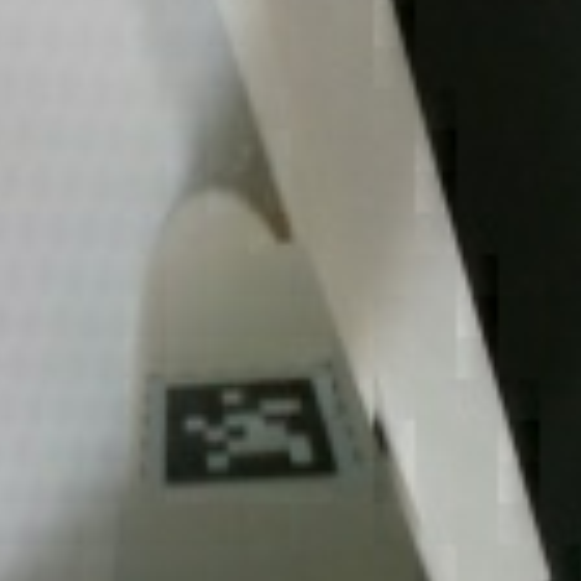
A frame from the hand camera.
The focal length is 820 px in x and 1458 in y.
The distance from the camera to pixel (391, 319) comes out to 6.4 in.
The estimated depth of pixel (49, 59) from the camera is 6.8 in.
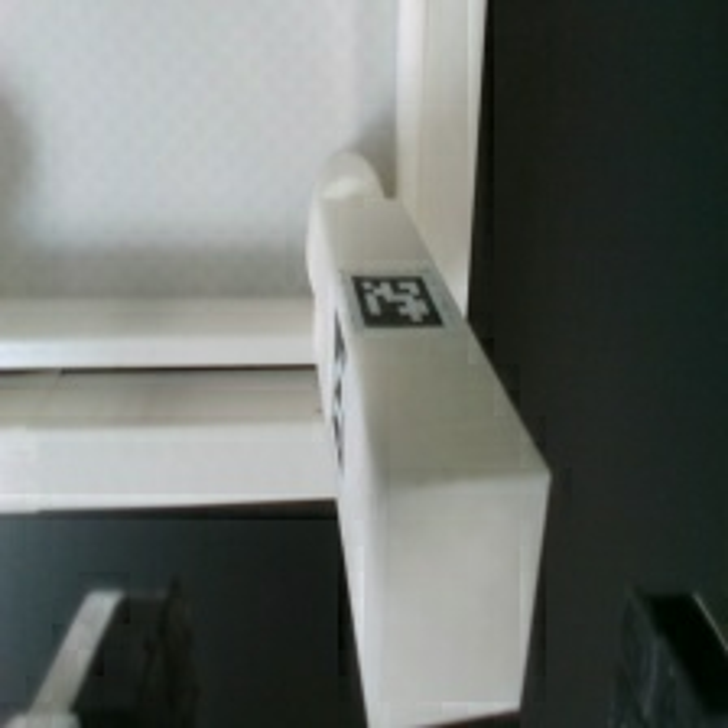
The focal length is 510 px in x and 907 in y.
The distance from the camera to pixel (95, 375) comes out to 8.7 in.
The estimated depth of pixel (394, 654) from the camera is 3.7 in.
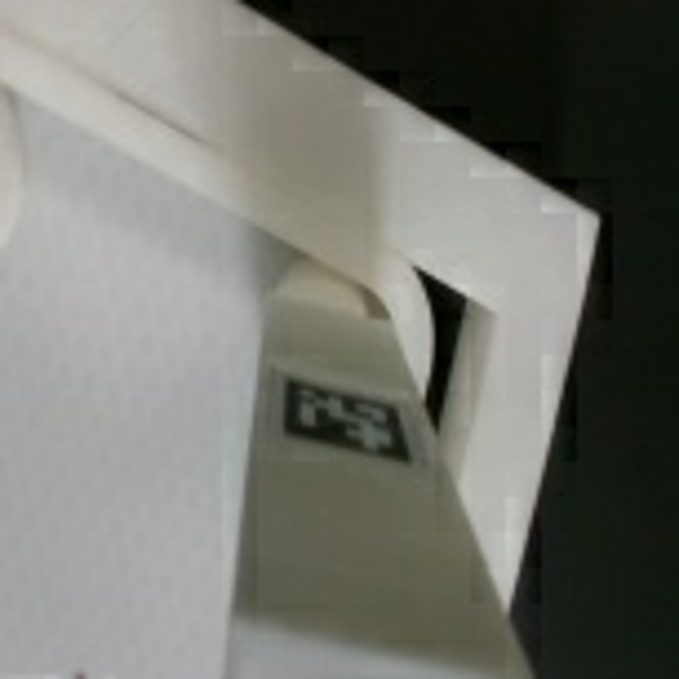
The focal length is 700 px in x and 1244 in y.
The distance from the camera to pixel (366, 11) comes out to 7.6 in.
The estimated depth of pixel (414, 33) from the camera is 7.6 in.
